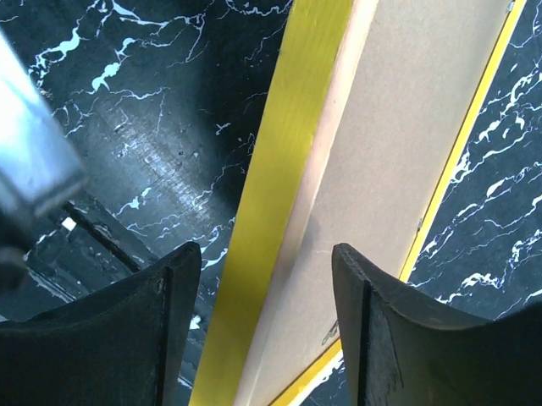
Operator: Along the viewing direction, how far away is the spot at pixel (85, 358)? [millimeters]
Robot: 61 millimeters.
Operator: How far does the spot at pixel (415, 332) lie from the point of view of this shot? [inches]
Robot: 2.2 inches.
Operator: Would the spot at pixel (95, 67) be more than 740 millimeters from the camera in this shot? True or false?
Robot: False.
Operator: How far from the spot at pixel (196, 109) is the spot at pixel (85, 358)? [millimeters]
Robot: 292 millimeters.
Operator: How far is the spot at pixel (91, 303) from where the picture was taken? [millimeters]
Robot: 86 millimeters.
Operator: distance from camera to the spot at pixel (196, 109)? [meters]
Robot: 0.330 meters.
